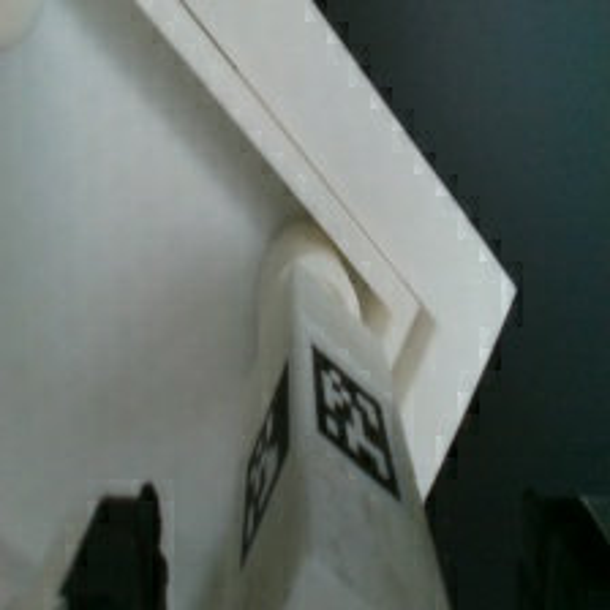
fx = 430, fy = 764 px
Looking at this photo, what's the depth of the spot at pixel (6, 290)?
14cm
Is it the spot at pixel (447, 366) or the spot at pixel (570, 213) that's farther from the camera?
The spot at pixel (570, 213)
Which one is deeper in the image, the spot at pixel (592, 461) or the spot at pixel (6, 262)?
The spot at pixel (592, 461)
